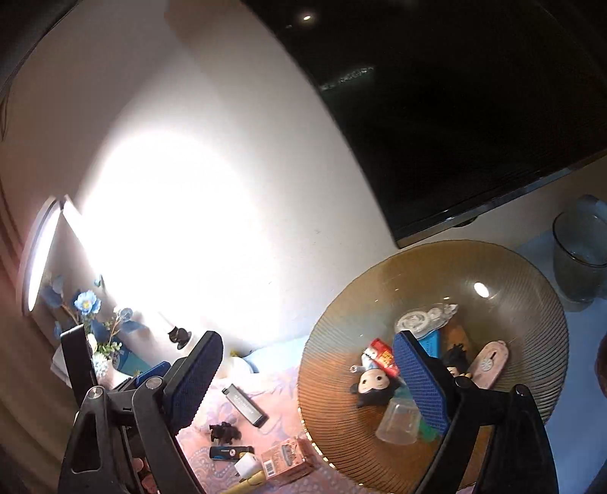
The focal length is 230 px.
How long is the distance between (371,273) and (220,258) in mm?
214

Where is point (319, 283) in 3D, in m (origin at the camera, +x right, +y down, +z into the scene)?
(0.020, 0.021, 0.333)

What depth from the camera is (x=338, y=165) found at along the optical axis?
24.0cm

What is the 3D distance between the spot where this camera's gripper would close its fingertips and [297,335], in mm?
283

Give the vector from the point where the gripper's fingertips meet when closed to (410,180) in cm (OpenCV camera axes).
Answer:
(7.1, -9.7, 1.2)

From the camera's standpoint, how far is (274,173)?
251mm

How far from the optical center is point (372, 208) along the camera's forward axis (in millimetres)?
265

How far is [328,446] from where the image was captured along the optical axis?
0.16m

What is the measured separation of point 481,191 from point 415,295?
180 mm

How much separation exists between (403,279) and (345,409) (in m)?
0.18

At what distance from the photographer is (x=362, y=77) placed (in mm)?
106

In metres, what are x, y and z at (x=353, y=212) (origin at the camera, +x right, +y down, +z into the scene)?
(0.057, -0.066, 0.271)

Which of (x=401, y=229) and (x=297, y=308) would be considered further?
(x=297, y=308)

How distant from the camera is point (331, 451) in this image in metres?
0.15

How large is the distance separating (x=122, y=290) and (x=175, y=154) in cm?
34.3

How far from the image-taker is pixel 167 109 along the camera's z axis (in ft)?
0.68

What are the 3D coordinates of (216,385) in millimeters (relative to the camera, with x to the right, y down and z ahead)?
(-159, 207, 355)

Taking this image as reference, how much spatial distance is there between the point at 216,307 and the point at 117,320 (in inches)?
10.99

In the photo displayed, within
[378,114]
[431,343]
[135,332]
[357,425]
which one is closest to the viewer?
[378,114]

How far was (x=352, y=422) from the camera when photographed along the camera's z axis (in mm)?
198

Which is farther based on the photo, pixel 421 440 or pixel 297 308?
pixel 297 308

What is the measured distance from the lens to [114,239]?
0.32 meters

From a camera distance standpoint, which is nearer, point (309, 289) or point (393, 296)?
point (393, 296)

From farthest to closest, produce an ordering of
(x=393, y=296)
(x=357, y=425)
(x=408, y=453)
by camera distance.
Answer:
(x=393, y=296), (x=357, y=425), (x=408, y=453)

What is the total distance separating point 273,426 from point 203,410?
0.15m

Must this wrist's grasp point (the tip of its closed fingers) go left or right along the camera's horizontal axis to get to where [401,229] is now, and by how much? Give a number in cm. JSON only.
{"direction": "right", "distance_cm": 7.0}

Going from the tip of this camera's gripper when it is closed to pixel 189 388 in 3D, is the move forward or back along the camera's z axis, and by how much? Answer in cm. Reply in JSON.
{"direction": "back", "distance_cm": 5.9}
